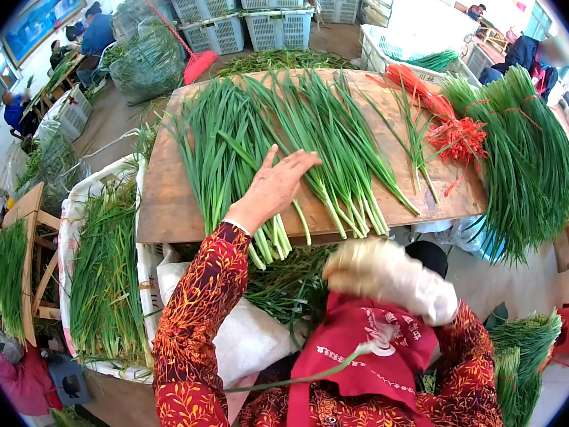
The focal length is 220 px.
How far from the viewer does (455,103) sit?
423 millimetres

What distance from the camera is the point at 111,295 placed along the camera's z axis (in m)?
0.495

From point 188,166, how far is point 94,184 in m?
0.583

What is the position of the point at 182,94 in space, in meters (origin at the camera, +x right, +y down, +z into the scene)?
(-0.289, -0.334, 0.500)

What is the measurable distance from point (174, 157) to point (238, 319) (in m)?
0.355

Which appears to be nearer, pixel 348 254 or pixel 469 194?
pixel 348 254

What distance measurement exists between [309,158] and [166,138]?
13.54 inches

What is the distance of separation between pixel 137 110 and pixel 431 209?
176.4 cm

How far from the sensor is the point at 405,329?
326 mm

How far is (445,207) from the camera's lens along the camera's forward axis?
0.356 metres

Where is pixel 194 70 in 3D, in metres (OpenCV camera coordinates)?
(-0.626, -0.982, 1.173)

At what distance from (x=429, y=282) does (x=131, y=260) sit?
678 millimetres

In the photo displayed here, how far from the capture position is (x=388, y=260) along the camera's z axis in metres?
0.224

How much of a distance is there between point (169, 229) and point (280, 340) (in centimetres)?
29.3

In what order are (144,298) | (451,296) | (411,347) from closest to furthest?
(451,296) < (411,347) < (144,298)

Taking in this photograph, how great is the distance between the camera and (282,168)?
1.085ft

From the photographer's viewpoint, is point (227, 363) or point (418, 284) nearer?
point (418, 284)

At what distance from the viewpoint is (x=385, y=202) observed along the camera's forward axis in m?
0.367

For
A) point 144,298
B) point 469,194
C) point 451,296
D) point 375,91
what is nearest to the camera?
point 451,296

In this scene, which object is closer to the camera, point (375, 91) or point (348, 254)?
point (348, 254)

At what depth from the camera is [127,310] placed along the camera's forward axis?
1.501 ft

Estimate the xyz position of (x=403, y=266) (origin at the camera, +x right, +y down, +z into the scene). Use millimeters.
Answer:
(136, 61, 220)

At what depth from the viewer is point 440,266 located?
36.6 cm
